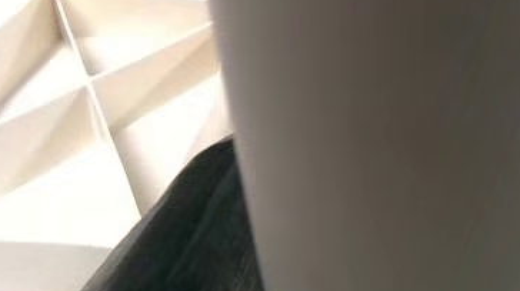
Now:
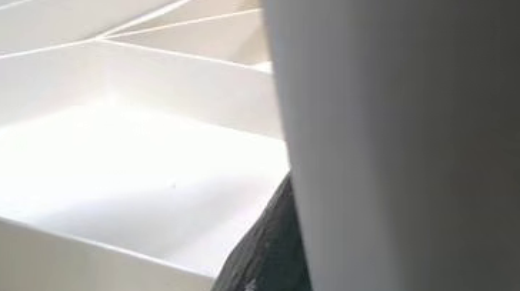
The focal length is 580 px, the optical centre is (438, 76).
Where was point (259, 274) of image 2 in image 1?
on the gripper
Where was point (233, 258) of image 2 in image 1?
on the gripper
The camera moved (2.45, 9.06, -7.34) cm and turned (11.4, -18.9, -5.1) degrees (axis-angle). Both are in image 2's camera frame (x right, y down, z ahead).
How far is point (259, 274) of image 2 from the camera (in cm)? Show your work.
In image 1: it moves with the camera, so can't triangulate
Depth ≈ 6.4 cm
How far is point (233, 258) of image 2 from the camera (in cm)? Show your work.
In image 1: it moves with the camera, so can't triangulate
Depth ≈ 7.0 cm
